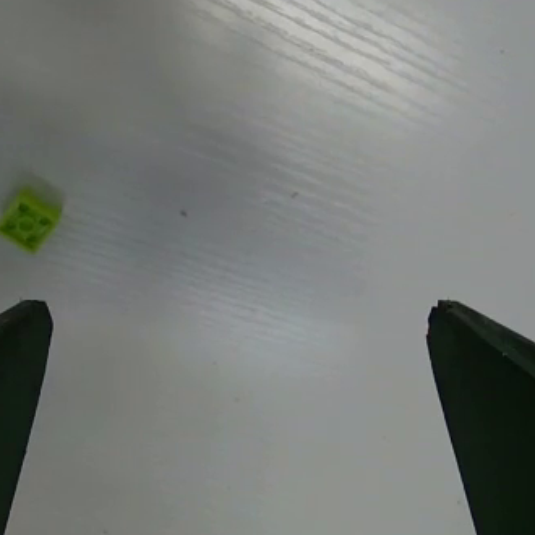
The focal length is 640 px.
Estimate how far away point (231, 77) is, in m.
0.217
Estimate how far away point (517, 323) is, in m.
0.270
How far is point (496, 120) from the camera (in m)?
0.236
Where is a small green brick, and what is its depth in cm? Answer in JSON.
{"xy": [29, 221], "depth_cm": 21.7}
